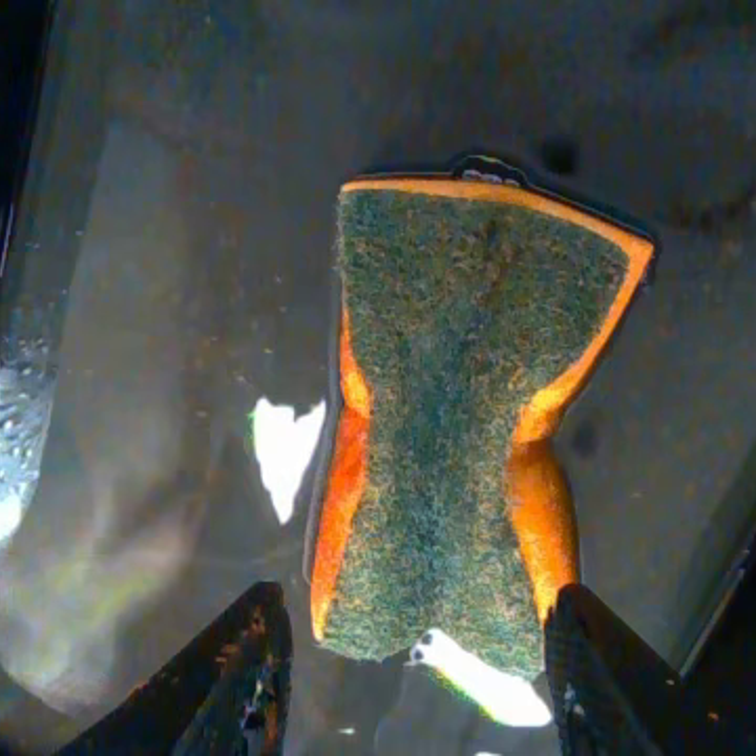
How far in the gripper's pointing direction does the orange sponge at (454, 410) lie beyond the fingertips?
roughly 3.2 centimetres

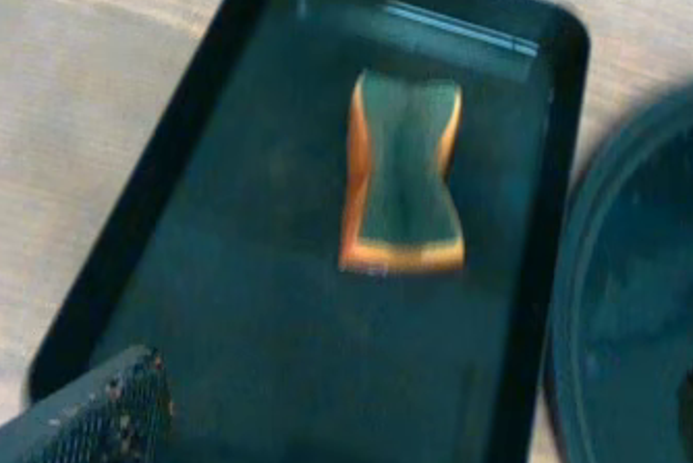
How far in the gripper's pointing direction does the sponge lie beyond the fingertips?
roughly 20.7 centimetres

